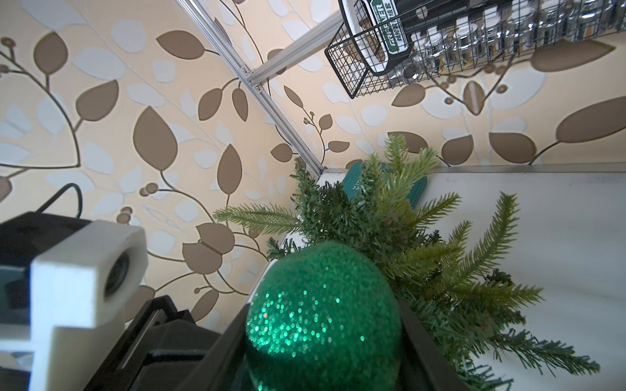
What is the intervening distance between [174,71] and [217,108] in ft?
0.431

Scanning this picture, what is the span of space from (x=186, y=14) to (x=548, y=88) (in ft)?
2.775

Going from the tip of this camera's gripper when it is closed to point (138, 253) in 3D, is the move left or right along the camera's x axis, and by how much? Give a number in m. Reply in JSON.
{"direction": "left", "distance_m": 0.096}

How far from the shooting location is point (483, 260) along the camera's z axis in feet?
0.690

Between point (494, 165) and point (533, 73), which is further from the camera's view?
point (494, 165)

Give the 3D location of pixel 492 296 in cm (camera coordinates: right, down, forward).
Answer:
(16.1, 9.1, 20.2)

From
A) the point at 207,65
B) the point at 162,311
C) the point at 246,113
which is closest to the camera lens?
the point at 162,311

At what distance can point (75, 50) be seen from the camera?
1.560 ft

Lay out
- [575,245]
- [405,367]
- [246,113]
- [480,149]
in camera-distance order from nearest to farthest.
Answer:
[405,367]
[575,245]
[480,149]
[246,113]

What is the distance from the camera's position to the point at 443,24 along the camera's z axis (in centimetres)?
25.1

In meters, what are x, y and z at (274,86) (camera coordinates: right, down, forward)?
(-0.143, -0.319, 0.710)

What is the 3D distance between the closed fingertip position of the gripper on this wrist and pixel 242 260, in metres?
0.739

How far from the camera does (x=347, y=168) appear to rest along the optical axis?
84.1 cm

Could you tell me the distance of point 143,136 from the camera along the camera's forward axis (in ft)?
1.845

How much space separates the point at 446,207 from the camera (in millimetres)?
188

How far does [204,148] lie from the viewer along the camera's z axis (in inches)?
26.01

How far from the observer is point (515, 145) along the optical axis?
463 millimetres

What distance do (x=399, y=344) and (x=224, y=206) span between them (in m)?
0.715

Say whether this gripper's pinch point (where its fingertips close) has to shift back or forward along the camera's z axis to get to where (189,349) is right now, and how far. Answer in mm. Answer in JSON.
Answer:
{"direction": "forward", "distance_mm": 35}

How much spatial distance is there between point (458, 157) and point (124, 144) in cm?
83.6

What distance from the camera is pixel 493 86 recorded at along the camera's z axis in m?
0.408

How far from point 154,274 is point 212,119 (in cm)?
44.3

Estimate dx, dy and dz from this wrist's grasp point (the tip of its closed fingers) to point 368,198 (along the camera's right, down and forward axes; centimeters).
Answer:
(3.6, -4.6, 6.4)

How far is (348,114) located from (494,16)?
0.428m

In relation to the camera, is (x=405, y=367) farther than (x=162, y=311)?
No

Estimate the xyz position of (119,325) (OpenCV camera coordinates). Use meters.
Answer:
(-0.122, 0.077, 0.134)
